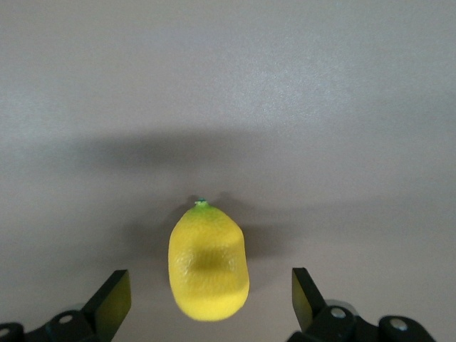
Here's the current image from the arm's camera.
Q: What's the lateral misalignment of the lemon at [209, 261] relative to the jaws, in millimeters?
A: Around 3 millimeters to the left.
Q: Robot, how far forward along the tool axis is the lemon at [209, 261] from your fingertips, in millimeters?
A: Still 20 millimeters.
